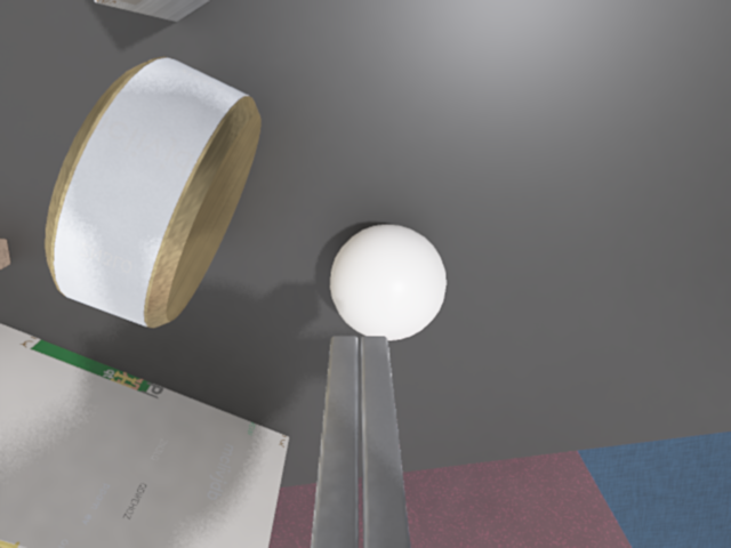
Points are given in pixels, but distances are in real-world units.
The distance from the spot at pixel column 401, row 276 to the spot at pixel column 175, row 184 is 8 cm.
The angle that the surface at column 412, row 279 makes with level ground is 35 degrees.
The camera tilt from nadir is 24 degrees.
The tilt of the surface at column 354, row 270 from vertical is 39 degrees.
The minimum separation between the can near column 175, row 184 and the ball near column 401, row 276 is 5 cm.
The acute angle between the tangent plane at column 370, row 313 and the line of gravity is 69 degrees.
